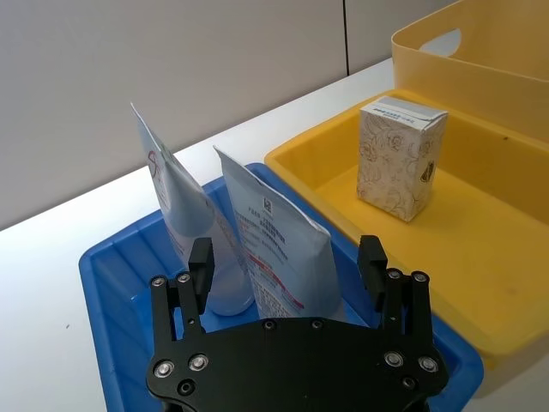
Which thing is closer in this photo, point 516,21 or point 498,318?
point 498,318

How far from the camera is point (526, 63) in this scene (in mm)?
414

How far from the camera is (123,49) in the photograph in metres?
0.393

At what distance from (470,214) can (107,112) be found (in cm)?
42.6

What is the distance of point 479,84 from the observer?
0.283 metres

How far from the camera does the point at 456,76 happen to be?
0.298m

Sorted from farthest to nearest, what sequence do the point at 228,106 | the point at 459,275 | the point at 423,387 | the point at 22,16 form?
the point at 228,106 → the point at 22,16 → the point at 459,275 → the point at 423,387

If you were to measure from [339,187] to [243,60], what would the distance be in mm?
241

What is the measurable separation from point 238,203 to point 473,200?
26.9 cm

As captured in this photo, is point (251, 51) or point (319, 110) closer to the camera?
point (251, 51)

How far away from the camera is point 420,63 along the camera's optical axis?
0.322 m

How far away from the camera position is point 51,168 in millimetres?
419

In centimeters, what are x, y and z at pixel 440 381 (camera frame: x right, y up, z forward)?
(4.9, -5.1, 9.8)

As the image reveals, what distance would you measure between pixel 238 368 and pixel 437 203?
289 millimetres

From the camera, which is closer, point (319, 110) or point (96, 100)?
point (96, 100)

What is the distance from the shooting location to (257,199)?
15.0 centimetres

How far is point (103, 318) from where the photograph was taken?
23.0cm

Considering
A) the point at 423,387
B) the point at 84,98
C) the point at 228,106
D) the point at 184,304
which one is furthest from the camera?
the point at 228,106

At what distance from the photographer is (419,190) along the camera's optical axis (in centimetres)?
29.6

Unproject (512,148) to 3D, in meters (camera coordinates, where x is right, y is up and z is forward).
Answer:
(0.200, 0.049, 0.280)

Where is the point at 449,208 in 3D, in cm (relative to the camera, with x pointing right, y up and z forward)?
(16.9, -0.1, 32.3)

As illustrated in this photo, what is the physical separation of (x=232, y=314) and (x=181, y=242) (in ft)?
0.297

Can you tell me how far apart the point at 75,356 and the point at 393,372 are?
281 mm
